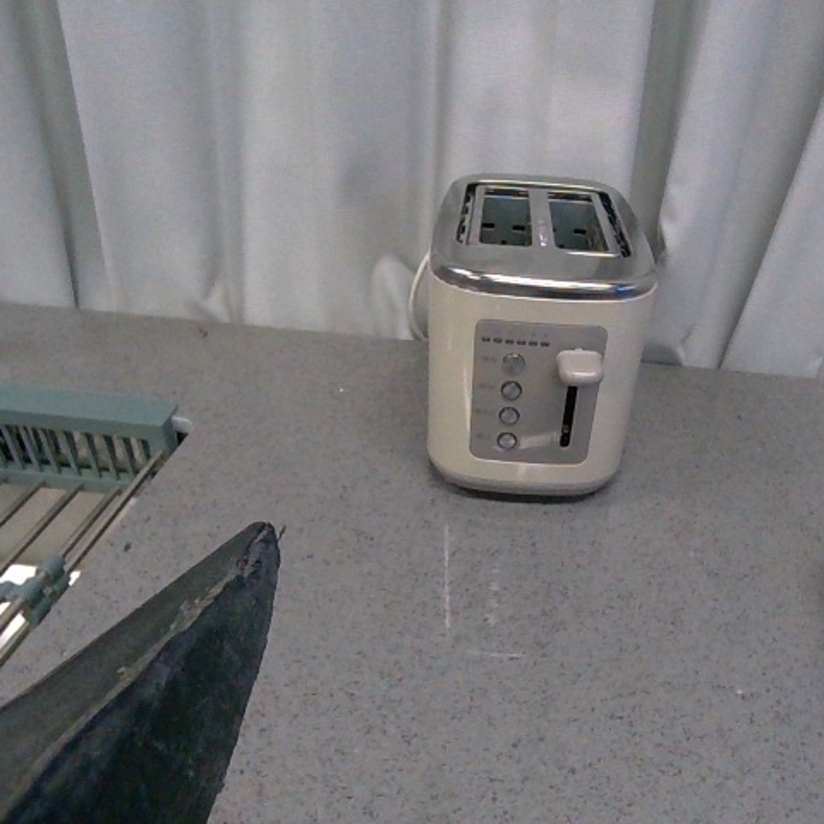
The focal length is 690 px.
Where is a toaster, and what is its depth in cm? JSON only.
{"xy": [529, 351], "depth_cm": 43.7}
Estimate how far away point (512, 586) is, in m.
0.453
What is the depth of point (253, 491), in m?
0.518
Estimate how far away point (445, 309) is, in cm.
43.9
